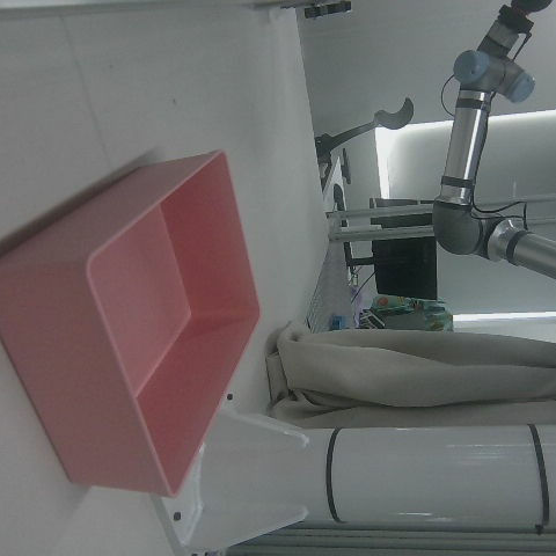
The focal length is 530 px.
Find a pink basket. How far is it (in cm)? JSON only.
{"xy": [125, 312], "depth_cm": 60.1}
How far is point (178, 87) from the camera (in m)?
0.773
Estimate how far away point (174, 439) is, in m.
0.539
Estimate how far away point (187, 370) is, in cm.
64.7
